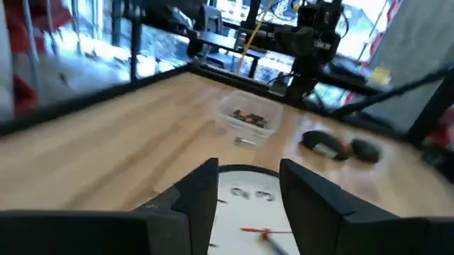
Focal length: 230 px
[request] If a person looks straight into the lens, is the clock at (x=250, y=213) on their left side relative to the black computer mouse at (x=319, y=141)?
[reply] no
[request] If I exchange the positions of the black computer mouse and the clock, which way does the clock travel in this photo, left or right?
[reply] right
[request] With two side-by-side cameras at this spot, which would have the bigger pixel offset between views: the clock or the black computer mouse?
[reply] the clock
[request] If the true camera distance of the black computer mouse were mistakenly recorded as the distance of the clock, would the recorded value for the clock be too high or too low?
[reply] too high
